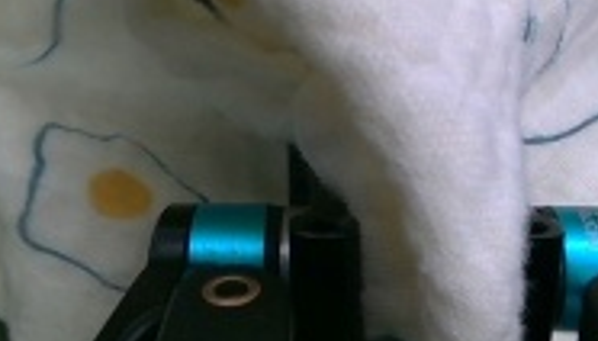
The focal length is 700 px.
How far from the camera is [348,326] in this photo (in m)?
0.085

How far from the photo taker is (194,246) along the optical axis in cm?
8.3

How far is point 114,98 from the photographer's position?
0.400ft

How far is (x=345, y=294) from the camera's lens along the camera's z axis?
8.4 centimetres

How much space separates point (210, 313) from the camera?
2.70 inches

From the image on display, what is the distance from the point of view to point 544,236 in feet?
0.266

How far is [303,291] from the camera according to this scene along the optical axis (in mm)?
84
